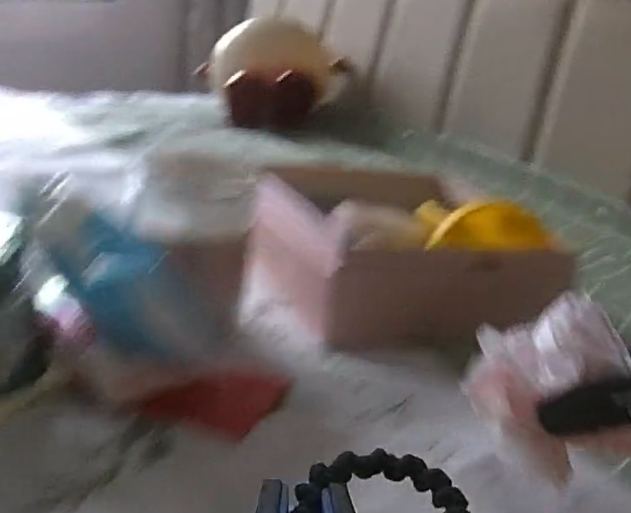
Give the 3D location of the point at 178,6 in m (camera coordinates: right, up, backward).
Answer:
(-0.483, 0.916, -2.158)

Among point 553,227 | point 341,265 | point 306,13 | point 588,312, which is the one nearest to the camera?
point 588,312

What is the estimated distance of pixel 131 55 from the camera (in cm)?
214.0

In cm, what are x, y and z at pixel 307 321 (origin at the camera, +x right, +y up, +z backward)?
(-0.5, -4.1, -40.6)

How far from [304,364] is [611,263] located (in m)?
0.43

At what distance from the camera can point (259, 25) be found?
1.11 m

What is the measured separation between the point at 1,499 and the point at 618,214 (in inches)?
29.56

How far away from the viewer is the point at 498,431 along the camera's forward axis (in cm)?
23.4

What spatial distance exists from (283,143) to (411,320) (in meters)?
0.62

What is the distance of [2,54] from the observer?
74.66 inches

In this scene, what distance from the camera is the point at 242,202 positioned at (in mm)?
340

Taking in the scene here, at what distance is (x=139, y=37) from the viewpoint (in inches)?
84.08

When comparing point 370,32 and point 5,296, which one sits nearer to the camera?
point 5,296

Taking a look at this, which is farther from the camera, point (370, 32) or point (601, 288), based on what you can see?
point (370, 32)

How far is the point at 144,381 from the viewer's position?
0.29m

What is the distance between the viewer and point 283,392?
1.070ft

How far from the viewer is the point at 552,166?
844mm

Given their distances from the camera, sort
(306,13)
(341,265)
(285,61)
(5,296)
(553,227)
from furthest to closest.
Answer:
1. (306,13)
2. (285,61)
3. (553,227)
4. (341,265)
5. (5,296)

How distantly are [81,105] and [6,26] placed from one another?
1.04 metres

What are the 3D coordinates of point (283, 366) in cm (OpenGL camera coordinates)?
(-1.8, -6.1, -35.4)

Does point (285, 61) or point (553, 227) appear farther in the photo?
point (285, 61)

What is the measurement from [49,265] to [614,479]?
30.4cm

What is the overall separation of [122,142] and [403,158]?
1.374ft
